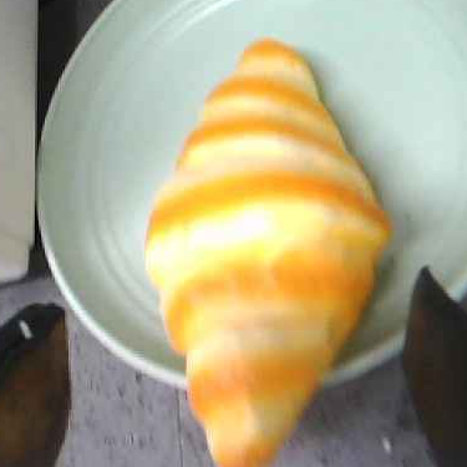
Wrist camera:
After turning this image 90 degrees to the right, is the plate seen at 407,41 in the top or bottom half?
bottom

Starting from the centre of the picture, which direction leads away from the plate seen at 407,41, right or left?
left

